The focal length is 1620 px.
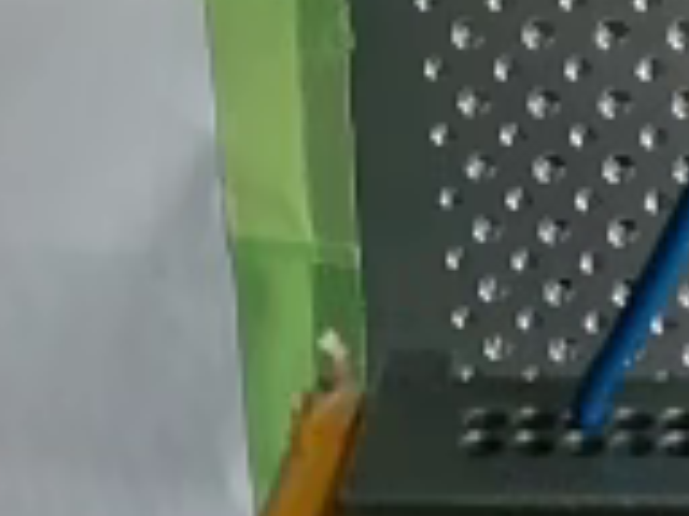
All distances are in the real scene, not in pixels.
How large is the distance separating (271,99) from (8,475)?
18.8cm

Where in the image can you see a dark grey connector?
[632,464]

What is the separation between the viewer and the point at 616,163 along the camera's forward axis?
1.467 ft

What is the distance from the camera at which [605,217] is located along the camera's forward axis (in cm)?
45.6

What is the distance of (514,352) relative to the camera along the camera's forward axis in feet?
1.595

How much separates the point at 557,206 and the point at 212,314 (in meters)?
0.119

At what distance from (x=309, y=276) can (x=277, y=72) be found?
6.6 cm

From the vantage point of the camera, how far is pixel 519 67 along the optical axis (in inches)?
17.40

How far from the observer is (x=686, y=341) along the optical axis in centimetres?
46.9

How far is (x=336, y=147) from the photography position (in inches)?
18.54

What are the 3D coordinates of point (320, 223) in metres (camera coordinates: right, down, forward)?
(-0.007, -0.010, 0.485)

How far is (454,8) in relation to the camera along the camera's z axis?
44.0cm

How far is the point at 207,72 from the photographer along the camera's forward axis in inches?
18.60

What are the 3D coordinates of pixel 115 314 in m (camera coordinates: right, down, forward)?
(-0.071, 0.018, 0.528)
